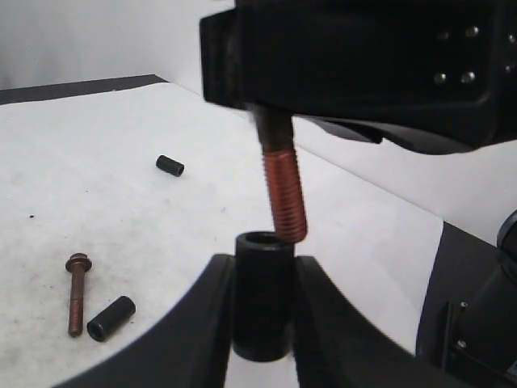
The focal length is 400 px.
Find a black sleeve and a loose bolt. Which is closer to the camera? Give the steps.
Black sleeve: at (264, 292), depth ≈ 10.6 cm
Loose bolt: at (77, 292), depth ≈ 31.2 cm
Depths: 10.6 < 31.2
Closer: black sleeve
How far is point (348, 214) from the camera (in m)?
0.577
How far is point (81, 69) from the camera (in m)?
0.935
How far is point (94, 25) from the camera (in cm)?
86.9
